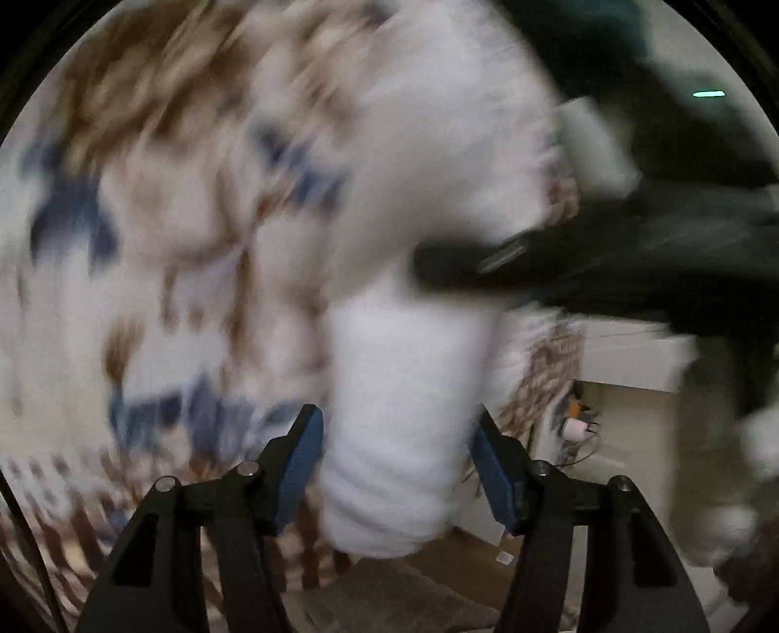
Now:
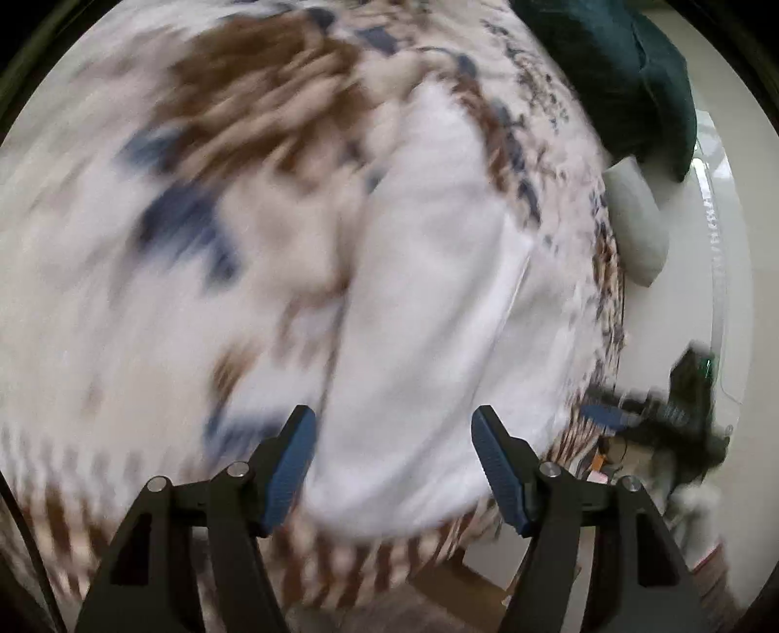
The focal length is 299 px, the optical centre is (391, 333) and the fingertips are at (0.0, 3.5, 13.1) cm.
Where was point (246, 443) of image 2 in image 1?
[150, 424]
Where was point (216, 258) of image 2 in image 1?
[97, 240]
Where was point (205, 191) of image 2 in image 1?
[86, 178]
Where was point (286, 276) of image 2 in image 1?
[162, 242]
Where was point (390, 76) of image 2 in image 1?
[281, 17]
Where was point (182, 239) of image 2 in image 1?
[67, 228]
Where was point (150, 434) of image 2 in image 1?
[66, 428]
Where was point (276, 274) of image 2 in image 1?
[154, 244]
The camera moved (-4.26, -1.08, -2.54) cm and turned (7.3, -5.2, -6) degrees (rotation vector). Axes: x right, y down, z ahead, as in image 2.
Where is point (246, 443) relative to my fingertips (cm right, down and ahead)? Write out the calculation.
Match in image 1: (150, 424)
Lens distortion: too large to triangulate
Depth by eye ≈ 14.9 cm
Right of the camera ≈ -8.3 cm
Down from the camera ≈ 6.4 cm
Offset = (right, down, depth) - fingertips = (-8.3, 6.4, 14.9) - (0.0, 3.5, 13.1) = (-8.3, 2.9, 1.8) cm
If I closed now, would that point be between the fingertips? no
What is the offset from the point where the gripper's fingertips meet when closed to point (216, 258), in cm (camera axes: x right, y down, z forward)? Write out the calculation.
Match in image 1: (97, 240)
Lens distortion: too large to triangulate
Depth by eye ≈ 13.2 cm
Right of the camera ≈ -9.0 cm
Down from the camera ≈ -3.9 cm
Offset = (right, down, depth) - fingertips = (-9.0, -3.9, 13.2) - (0.0, 3.5, 13.1) = (-9.0, -7.4, 0.1) cm
If I closed now, would that point be between the fingertips? no
